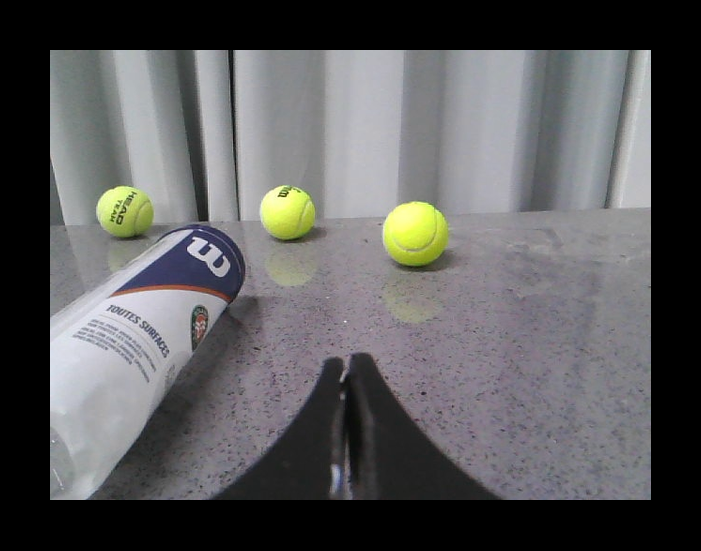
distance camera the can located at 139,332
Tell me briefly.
Close to 240 millimetres.

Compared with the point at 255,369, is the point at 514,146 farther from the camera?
yes

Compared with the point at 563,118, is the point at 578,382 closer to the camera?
yes

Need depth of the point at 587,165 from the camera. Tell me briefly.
Roughly 656 millimetres.

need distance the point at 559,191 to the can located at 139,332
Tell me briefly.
roughly 623 millimetres

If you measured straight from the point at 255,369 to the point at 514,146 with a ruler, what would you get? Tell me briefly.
Around 496 millimetres, point to point.

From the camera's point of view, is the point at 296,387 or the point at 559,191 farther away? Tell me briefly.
The point at 559,191 is more distant.

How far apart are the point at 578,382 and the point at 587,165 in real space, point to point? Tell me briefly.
~470 millimetres

